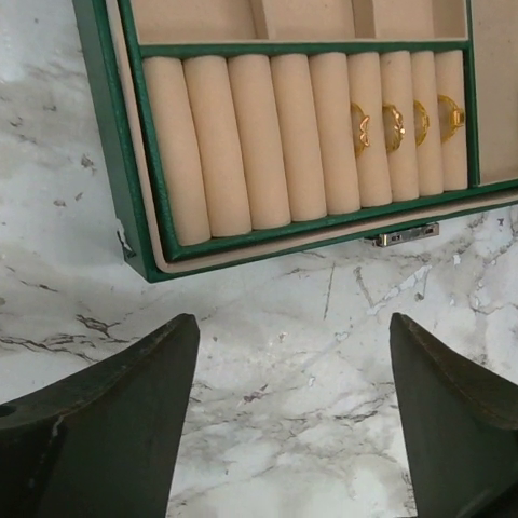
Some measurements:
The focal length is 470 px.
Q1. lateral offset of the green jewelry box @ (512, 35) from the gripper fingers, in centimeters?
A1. 11.1 centimeters to the right to line up with the green jewelry box @ (512, 35).

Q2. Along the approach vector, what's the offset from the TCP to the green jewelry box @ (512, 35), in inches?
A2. 6.5 inches along the approach axis.

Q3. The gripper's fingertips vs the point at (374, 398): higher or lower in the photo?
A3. In the photo, the gripper's fingertips appear higher than the point at (374, 398).

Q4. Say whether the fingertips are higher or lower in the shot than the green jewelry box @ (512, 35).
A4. In the shot, the fingertips appear lower than the green jewelry box @ (512, 35).

